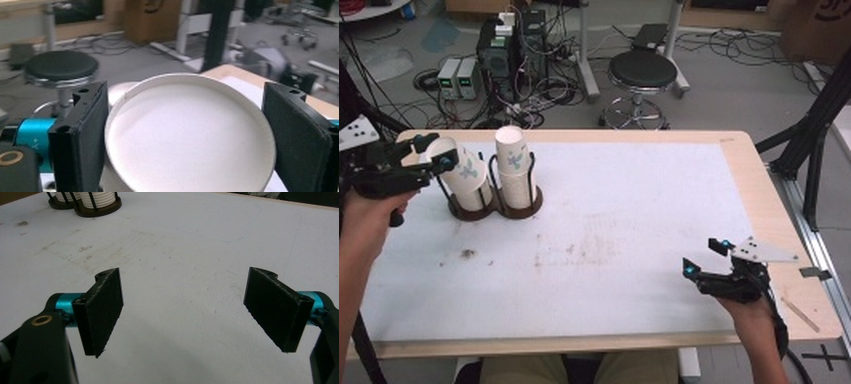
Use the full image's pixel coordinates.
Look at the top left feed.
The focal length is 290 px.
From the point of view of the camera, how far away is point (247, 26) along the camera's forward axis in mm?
3850

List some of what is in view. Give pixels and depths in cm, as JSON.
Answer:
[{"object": "paper cup", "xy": [188, 161], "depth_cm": 8.4}]

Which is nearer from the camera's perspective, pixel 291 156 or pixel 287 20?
pixel 291 156

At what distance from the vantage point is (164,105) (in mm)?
97

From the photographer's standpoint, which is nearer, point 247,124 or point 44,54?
point 247,124

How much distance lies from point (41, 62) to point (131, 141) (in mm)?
1285

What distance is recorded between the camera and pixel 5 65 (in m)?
2.135

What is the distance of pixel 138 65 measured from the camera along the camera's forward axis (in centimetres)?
239.1

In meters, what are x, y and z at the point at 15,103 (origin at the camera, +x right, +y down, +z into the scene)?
(-0.921, 0.048, 1.700)

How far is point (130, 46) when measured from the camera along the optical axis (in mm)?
2770

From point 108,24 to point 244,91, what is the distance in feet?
8.206

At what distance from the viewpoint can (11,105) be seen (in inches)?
66.36

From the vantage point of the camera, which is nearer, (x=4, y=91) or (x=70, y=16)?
(x=4, y=91)

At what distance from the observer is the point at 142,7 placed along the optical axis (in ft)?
8.565

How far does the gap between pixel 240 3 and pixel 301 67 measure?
85.3cm

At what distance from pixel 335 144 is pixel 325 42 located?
13.219 ft

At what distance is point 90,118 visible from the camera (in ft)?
0.269

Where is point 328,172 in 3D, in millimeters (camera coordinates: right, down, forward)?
(40, 19, 73)
